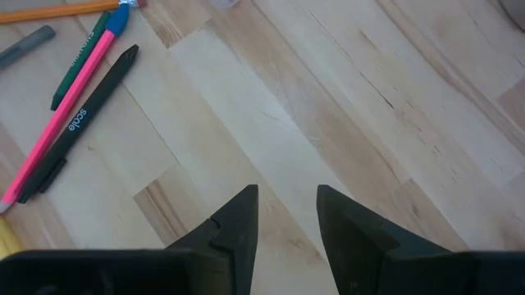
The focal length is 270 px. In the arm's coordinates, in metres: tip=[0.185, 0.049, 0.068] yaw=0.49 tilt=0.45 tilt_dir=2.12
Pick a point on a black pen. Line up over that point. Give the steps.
Black pen: pixel (46, 171)
Where the gripper would land: (281, 185)
Offset right in the picture ≈ -0.175 m
Offset up in the picture ≈ 0.010 m
Picture right, in the arm's axes = (cos(yaw), sin(yaw)) = (cos(0.49), sin(0.49)) = (0.882, 0.471)
Picture up, in the arm's axes = (-sin(yaw), cos(yaw)) = (-0.471, 0.882)
Move = offset right × picture right + offset up × picture up = -0.175 × (0.882, 0.471) + 0.010 × (-0.471, 0.882) = (-0.159, -0.074) m
Target = tip + move = (0.185, 0.049) + (-0.159, -0.074) = (0.026, -0.025) m
Length of the move = √((-0.159)² + (-0.074)²) = 0.175 m
Lined up before the move (within 0.02 m)? 0.175 ≥ 0.02, so no
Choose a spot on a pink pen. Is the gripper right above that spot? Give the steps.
Pink pen: pixel (116, 25)
Where the gripper would land: (281, 185)
Offset right in the picture ≈ -0.130 m
Offset up in the picture ≈ 0.125 m
Picture right, in the arm's axes = (cos(yaw), sin(yaw)) = (cos(0.49), sin(0.49)) = (0.882, 0.471)
Picture up, in the arm's axes = (-sin(yaw), cos(yaw)) = (-0.471, 0.882)
Move = offset right × picture right + offset up × picture up = -0.130 × (0.882, 0.471) + 0.125 × (-0.471, 0.882) = (-0.174, 0.049) m
Target = tip + move = (0.185, 0.049) + (-0.174, 0.049) = (0.011, 0.098) m
Length of the move = √((-0.174)² + 0.049²) = 0.181 m
Lined up (within 0.02 m)? 0.181 ≥ 0.02, so no
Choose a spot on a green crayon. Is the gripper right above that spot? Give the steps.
Green crayon: pixel (99, 29)
Where the gripper would land: (281, 185)
Offset right in the picture ≈ -0.144 m
Offset up in the picture ≈ 0.122 m
Picture right, in the arm's axes = (cos(yaw), sin(yaw)) = (cos(0.49), sin(0.49)) = (0.882, 0.471)
Picture up, in the arm's axes = (-sin(yaw), cos(yaw)) = (-0.471, 0.882)
Move = offset right × picture right + offset up × picture up = -0.144 × (0.882, 0.471) + 0.122 × (-0.471, 0.882) = (-0.184, 0.040) m
Target = tip + move = (0.185, 0.049) + (-0.184, 0.040) = (0.001, 0.089) m
Length of the move = √((-0.184)² + 0.040²) = 0.188 m
Lined up (within 0.02 m)? 0.188 ≥ 0.02, so no
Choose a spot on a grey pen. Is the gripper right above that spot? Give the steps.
Grey pen: pixel (35, 38)
Where the gripper would land: (281, 185)
Offset right in the picture ≈ -0.197 m
Offset up in the picture ≈ 0.117 m
Picture right, in the arm's axes = (cos(yaw), sin(yaw)) = (cos(0.49), sin(0.49)) = (0.882, 0.471)
Picture up, in the arm's axes = (-sin(yaw), cos(yaw)) = (-0.471, 0.882)
Move = offset right × picture right + offset up × picture up = -0.197 × (0.882, 0.471) + 0.117 × (-0.471, 0.882) = (-0.229, 0.010) m
Target = tip + move = (0.185, 0.049) + (-0.229, 0.010) = (-0.044, 0.059) m
Length of the move = √((-0.229)² + 0.010²) = 0.229 m
Lined up (within 0.02 m)? 0.229 ≥ 0.02, so no
